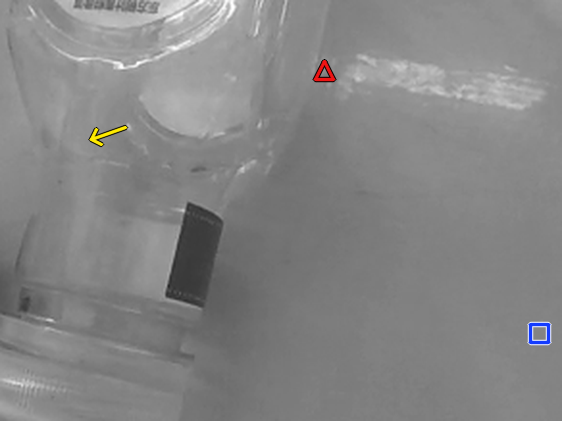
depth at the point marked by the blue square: 16.5 centimeters.
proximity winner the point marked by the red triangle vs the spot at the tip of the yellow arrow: The spot at the tip of the yellow arrow.
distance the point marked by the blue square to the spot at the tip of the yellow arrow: 10.1 centimeters.
